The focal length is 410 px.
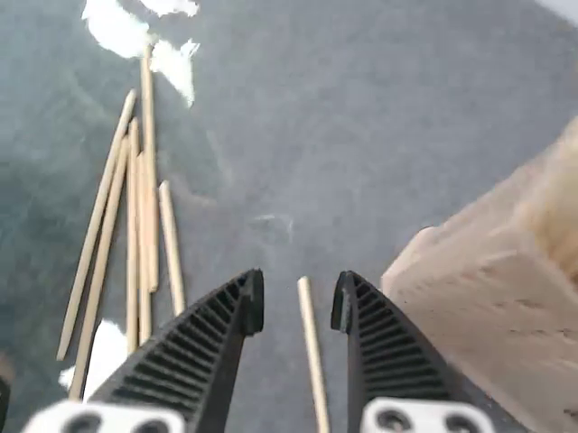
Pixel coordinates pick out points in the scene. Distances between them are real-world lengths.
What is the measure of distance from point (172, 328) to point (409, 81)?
294 mm

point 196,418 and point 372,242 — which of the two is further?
point 372,242

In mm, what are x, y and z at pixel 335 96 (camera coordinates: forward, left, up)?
(322, -30, 96)

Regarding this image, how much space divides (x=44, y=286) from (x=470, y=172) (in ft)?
1.000

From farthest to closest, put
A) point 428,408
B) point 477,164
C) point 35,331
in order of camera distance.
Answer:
point 477,164 > point 35,331 > point 428,408

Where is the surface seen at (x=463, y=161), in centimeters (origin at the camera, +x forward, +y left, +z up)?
(30.9, -12.6, 4.2)

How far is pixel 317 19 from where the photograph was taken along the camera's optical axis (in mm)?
346

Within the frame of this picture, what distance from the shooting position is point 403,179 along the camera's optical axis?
301mm

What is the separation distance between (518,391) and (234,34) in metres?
0.320

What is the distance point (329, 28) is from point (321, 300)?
0.745 ft

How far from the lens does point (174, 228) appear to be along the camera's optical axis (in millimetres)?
280

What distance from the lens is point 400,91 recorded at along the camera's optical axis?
32.7 centimetres

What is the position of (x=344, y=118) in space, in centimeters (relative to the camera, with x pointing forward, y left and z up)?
(31.6, -3.7, 7.6)

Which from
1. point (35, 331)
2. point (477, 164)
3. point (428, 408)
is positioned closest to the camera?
point (428, 408)

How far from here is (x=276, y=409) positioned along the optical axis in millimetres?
248

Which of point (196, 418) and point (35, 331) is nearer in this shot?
point (196, 418)

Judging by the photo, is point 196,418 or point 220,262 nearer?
point 196,418

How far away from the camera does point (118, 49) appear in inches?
12.73

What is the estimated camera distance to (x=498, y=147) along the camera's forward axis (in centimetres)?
31.5

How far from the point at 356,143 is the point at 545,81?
0.572 ft

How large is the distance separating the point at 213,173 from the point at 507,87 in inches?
9.74

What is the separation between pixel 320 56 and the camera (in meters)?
0.333

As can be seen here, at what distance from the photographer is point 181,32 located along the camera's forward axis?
0.333m
